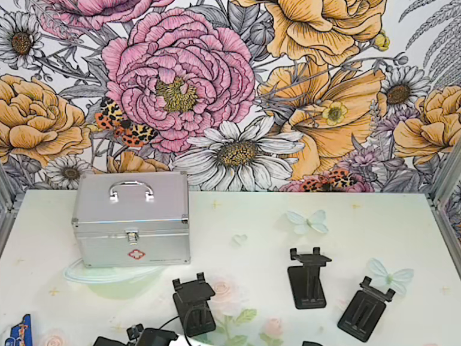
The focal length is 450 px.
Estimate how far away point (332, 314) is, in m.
1.009
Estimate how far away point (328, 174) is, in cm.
123.1
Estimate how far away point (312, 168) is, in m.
1.220
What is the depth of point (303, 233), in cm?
117.2
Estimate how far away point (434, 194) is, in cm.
127.0
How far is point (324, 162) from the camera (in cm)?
120.3
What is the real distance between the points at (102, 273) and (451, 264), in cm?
84.2
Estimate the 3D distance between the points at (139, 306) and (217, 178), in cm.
42.0
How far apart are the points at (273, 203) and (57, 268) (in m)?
0.581
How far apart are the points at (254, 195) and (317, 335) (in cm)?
44.2
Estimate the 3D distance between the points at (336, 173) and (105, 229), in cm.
64.3
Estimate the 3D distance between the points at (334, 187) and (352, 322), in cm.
45.0
